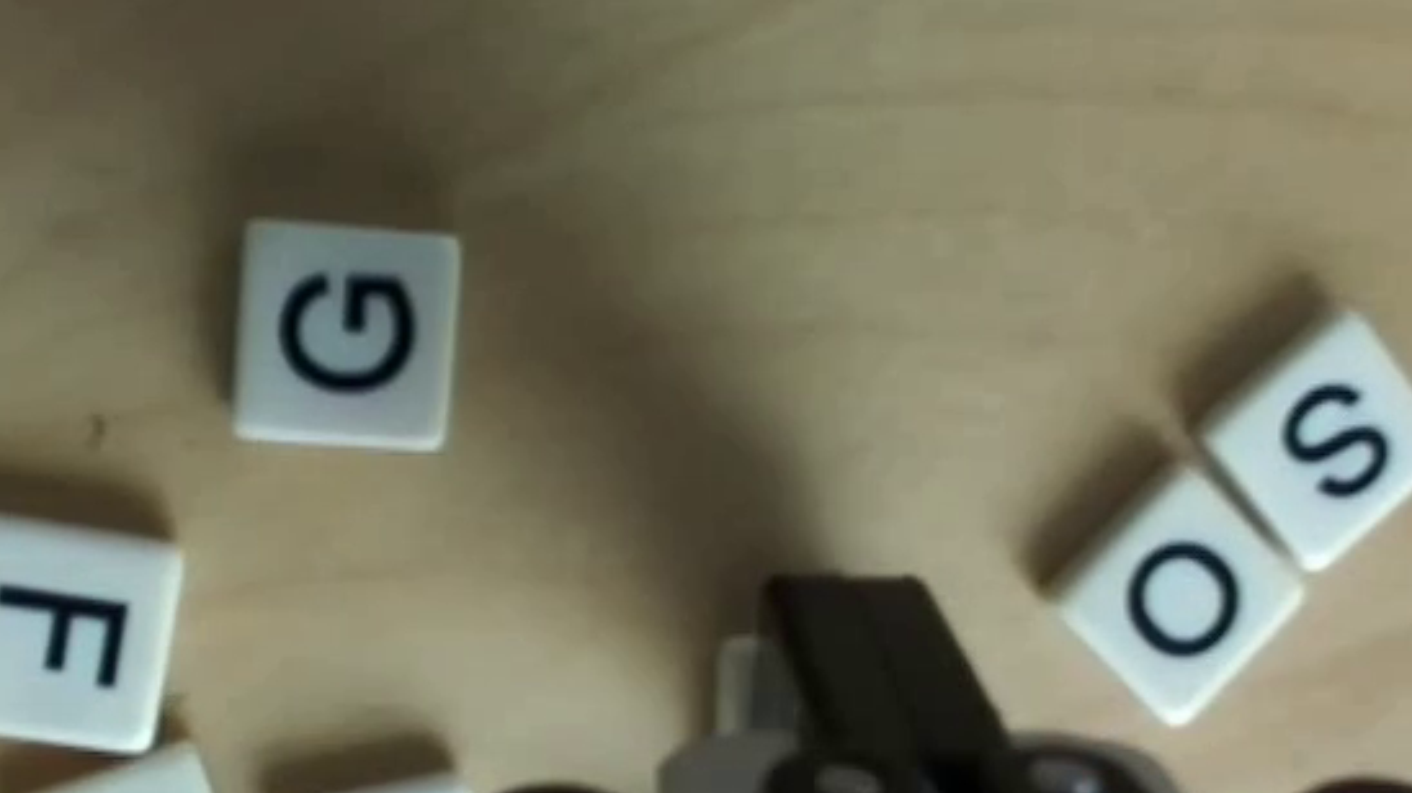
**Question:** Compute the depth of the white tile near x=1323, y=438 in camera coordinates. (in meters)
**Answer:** 0.175 meters

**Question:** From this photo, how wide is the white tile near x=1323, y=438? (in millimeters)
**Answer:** 19 millimeters

